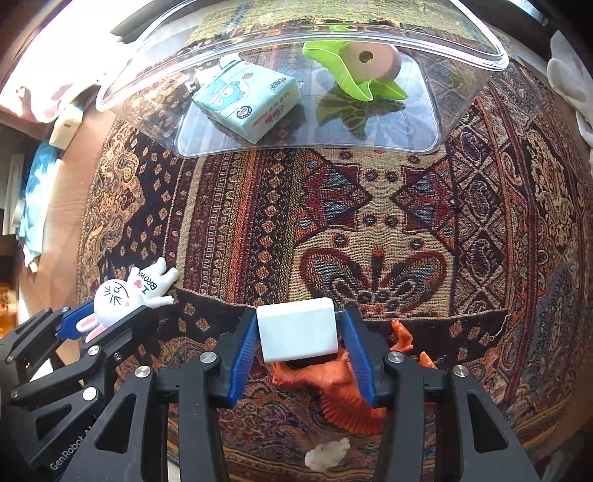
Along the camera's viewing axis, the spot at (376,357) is 2.9in out.
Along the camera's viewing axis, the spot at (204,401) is 1.9in out.
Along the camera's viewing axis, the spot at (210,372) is 2.5in out.
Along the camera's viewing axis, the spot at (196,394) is 2.0in out.
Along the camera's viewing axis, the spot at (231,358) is 2.9in out.
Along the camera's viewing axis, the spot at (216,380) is 2.5in out.
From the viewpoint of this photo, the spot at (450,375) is 2.3in away.
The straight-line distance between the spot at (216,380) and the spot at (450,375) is 3.1in.
